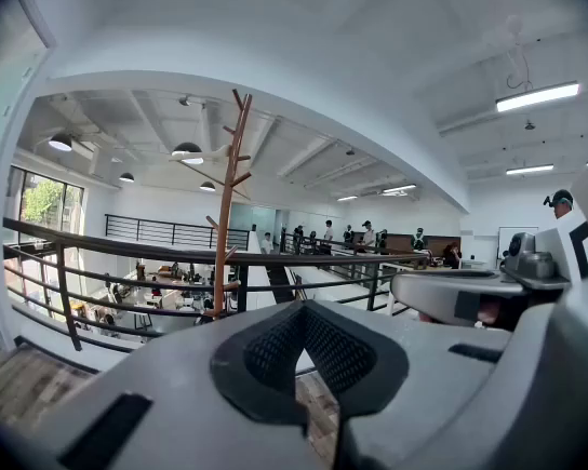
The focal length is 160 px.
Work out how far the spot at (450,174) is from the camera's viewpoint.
Approximately 256.9 centimeters.
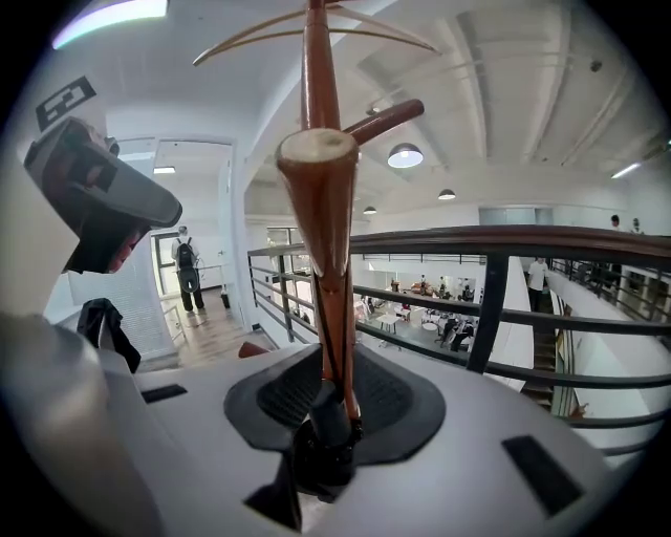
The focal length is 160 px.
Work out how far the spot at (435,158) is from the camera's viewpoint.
Approximately 382.1 centimeters.
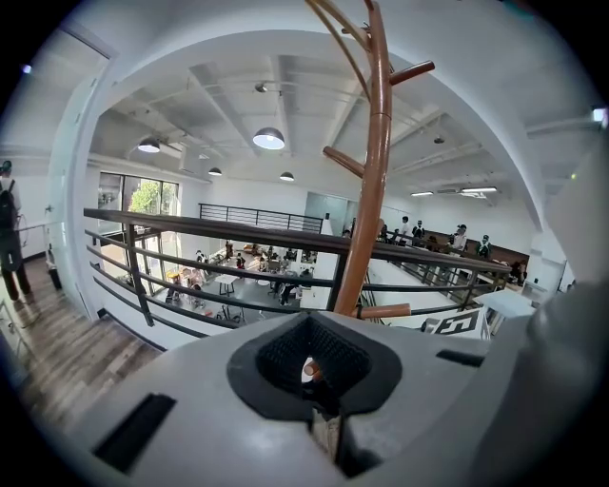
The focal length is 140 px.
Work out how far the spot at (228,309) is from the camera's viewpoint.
Approximately 407.8 centimeters.
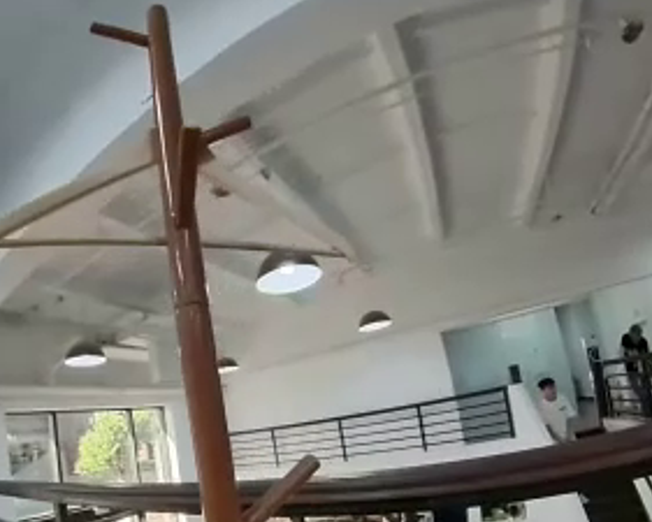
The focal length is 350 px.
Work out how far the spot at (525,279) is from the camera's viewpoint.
Approximately 576.6 centimeters.
